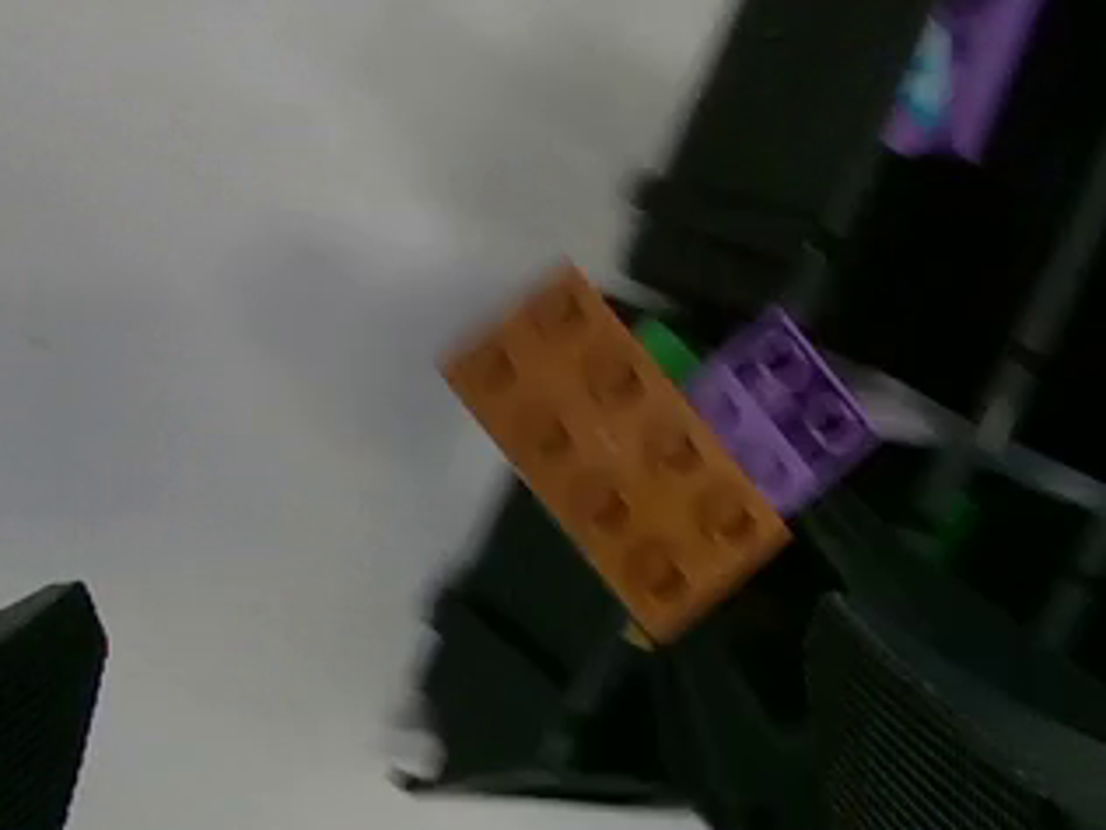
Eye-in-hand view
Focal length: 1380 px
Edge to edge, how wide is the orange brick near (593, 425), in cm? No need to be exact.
about 3 cm
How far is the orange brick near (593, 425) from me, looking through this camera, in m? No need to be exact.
about 0.24 m
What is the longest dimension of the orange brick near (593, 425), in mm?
about 62 mm
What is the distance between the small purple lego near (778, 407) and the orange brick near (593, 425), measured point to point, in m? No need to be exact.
about 0.05 m
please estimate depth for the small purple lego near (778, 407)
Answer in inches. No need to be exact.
about 11 in
